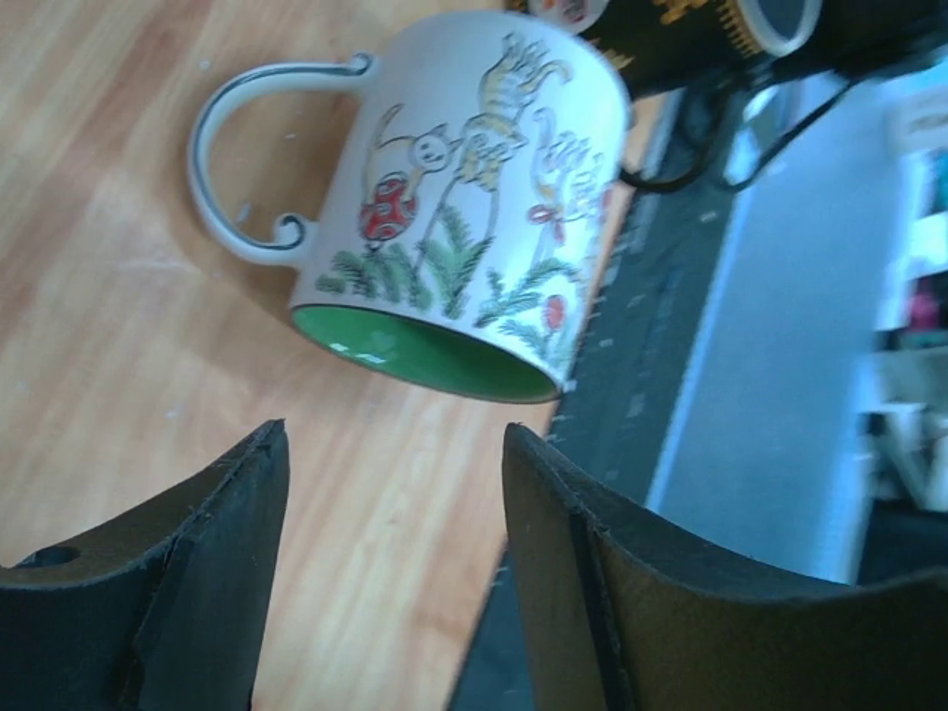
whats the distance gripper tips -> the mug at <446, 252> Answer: Estimated at 0.065m.
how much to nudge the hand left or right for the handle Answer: Best guess: 0.044m left.
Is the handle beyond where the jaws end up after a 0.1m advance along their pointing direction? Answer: yes
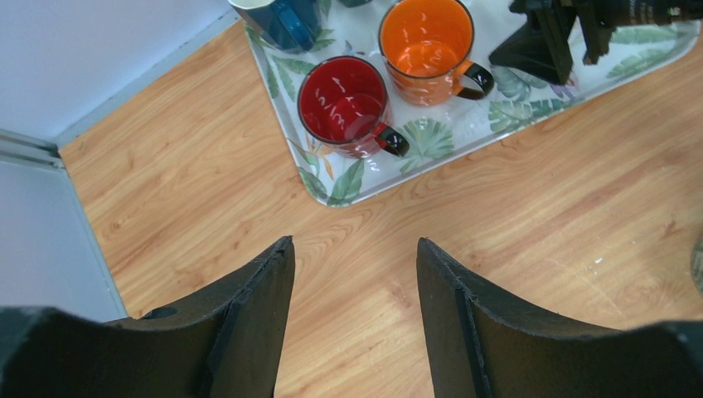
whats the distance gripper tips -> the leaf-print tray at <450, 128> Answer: Estimated at 0.296m.
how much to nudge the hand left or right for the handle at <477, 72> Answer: Best guess: 0.113m right.
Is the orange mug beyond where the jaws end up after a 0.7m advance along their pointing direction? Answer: no
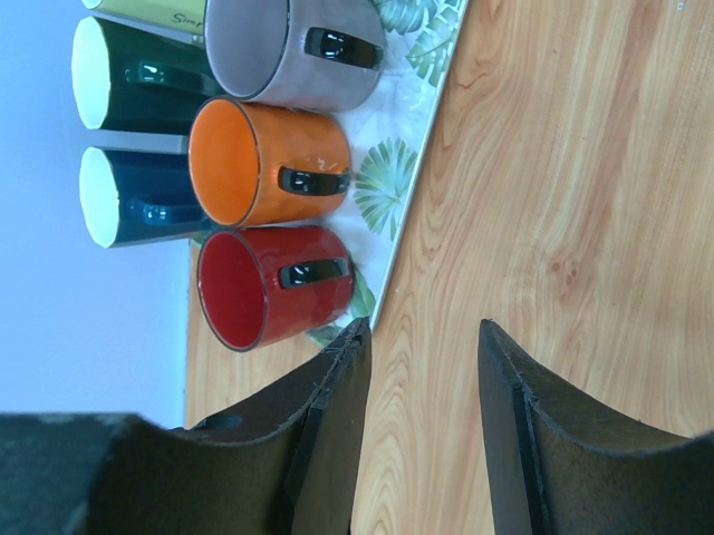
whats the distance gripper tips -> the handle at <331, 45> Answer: Estimated at 0.190m.
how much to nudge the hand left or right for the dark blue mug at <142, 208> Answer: Best guess: 0.222m left.
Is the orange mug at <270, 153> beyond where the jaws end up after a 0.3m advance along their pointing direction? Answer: no
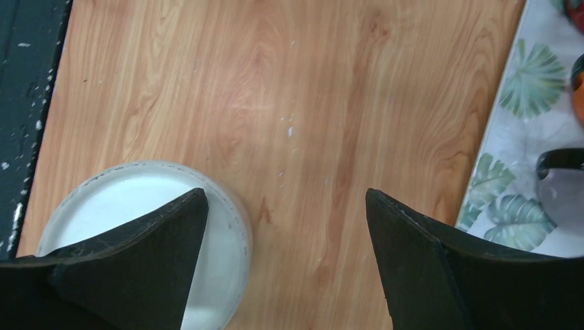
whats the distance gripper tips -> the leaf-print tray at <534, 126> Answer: Estimated at 0.256m.
